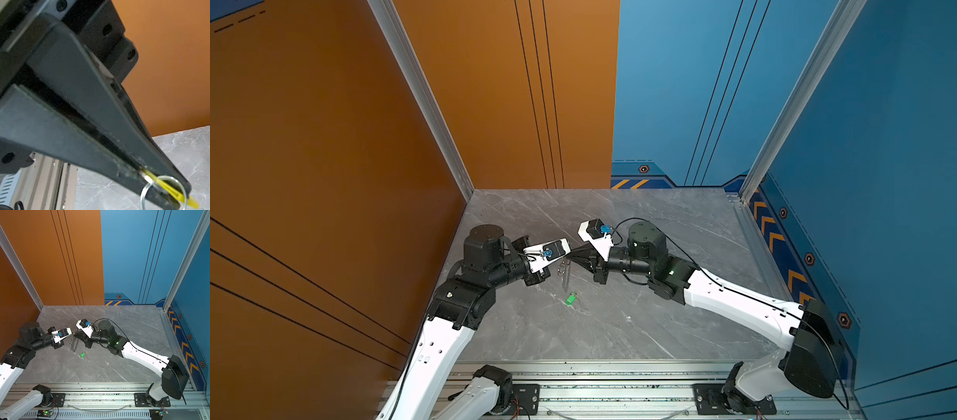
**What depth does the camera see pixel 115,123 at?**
9.1 centimetres

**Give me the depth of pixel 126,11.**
52.0 centimetres

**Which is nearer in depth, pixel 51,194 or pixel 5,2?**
pixel 5,2

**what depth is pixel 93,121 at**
9.3 centimetres

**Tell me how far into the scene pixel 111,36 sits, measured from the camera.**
13.6 centimetres

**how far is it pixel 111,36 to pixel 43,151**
7.3 centimetres

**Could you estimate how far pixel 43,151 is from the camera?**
9.5 centimetres

